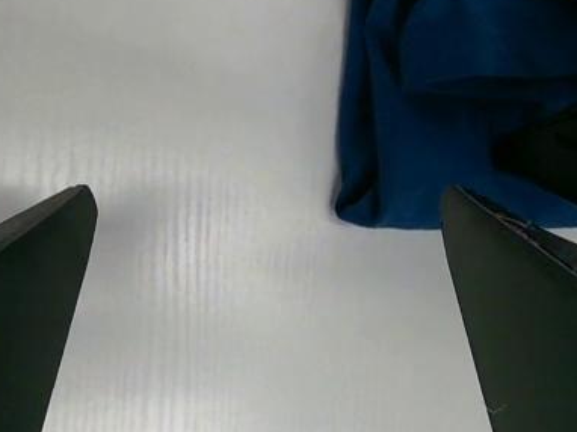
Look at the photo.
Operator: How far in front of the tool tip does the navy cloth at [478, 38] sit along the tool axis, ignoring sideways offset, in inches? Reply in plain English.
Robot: For the fingertips to be even with the navy cloth, the arm must advance 4.4 in.
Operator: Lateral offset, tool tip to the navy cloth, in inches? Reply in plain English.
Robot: The lateral offset of the navy cloth from the gripper fingertips is 3.6 in right.
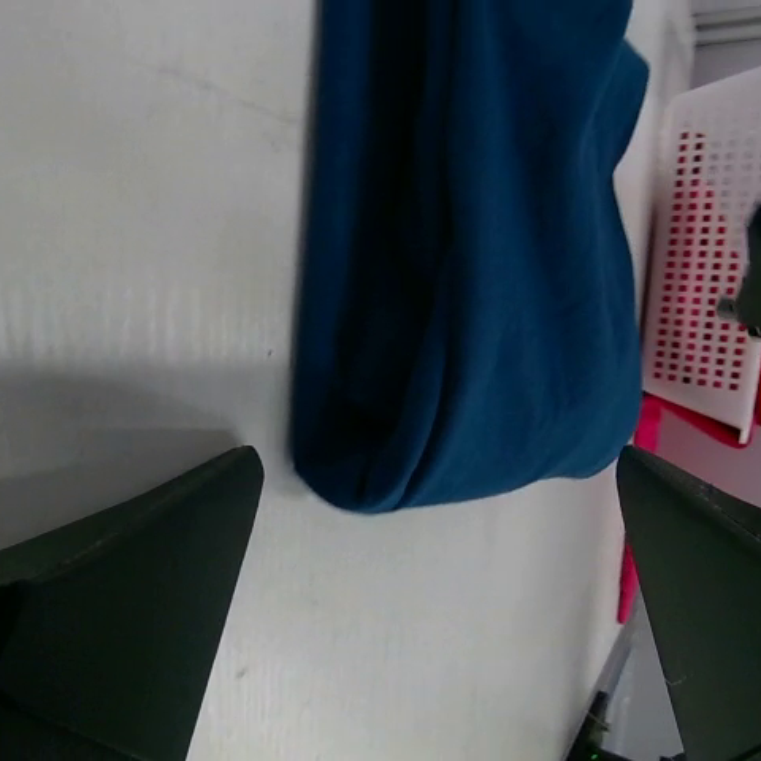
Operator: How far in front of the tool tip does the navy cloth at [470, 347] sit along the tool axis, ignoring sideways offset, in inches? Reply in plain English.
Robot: For the fingertips to be even with the navy cloth, the arm must advance 1.1 in.
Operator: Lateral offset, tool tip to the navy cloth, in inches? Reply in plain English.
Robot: The lateral offset of the navy cloth from the gripper fingertips is 0.4 in right.
